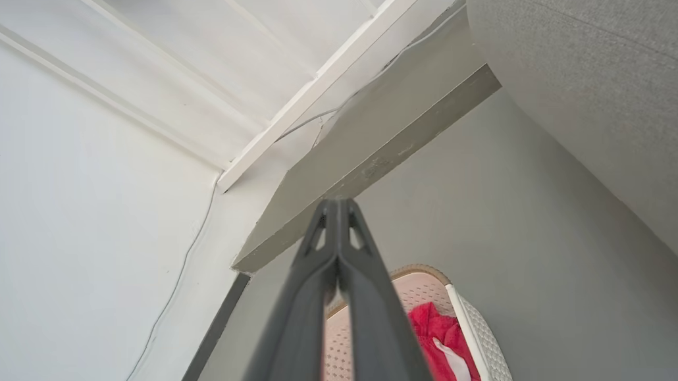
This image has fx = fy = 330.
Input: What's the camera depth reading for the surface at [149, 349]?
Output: I'd estimate 92.1 centimeters.
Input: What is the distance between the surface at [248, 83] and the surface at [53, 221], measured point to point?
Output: Looks like 63.8 centimeters.
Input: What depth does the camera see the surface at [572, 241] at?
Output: Close to 44.6 centimeters.
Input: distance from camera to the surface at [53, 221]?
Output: Approximately 76.5 centimeters.
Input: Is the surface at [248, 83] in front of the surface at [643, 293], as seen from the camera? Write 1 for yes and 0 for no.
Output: 0
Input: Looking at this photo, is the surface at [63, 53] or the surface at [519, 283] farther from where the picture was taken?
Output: The surface at [63, 53] is further away.
